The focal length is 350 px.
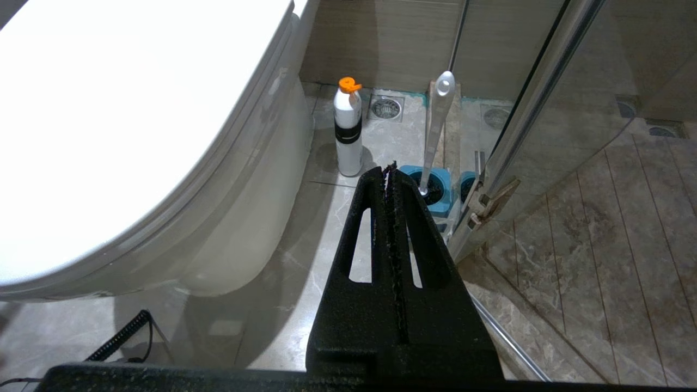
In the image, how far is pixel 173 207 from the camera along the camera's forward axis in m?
0.353

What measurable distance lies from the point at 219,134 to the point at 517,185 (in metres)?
0.371

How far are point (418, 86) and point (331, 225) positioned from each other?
540 millimetres

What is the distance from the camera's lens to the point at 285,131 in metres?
0.701

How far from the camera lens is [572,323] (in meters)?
0.612

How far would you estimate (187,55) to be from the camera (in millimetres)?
452

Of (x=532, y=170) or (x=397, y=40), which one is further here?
(x=397, y=40)

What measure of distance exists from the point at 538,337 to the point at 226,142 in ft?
2.050

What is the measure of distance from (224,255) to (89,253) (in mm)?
303

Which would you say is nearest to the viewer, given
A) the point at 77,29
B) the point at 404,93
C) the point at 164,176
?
the point at 164,176

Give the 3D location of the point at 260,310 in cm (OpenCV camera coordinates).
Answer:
(-18.6, 23.4, 72.0)

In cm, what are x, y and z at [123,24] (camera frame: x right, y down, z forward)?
(-32.8, -25.1, 49.8)

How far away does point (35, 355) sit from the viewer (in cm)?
70.2

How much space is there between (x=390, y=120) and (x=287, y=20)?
21.57 inches

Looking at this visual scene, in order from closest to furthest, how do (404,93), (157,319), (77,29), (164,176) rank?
(164,176) → (77,29) → (157,319) → (404,93)

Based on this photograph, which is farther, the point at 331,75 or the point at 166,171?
the point at 331,75

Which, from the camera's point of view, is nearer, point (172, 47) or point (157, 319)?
point (172, 47)

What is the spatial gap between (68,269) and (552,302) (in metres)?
0.714

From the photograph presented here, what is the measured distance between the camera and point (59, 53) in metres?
0.475

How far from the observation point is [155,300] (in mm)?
753

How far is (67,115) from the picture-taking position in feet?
1.355

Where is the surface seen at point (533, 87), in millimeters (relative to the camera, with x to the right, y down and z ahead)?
(174, -105, 329)

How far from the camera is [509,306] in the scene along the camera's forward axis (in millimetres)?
656
